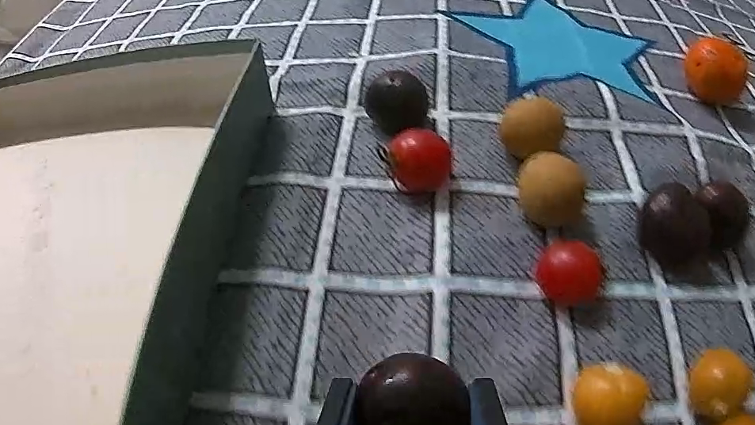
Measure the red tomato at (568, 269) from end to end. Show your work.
Physical span ~ 2.0 cm
Edge pixels: (568, 240), (568, 304)
Span in pixels = 304 - 240 = 64 px
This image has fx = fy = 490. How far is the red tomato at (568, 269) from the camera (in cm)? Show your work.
Depth = focal length * physical span / span in pixels = 490 * 2.0 / 64 = 15.3 cm
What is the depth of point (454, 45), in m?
0.230
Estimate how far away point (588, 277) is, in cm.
14.3
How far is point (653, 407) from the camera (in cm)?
13.3
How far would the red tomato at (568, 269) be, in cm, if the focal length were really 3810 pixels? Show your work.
Depth = focal length * physical span / span in pixels = 3810 * 2.0 / 64 = 119.1 cm
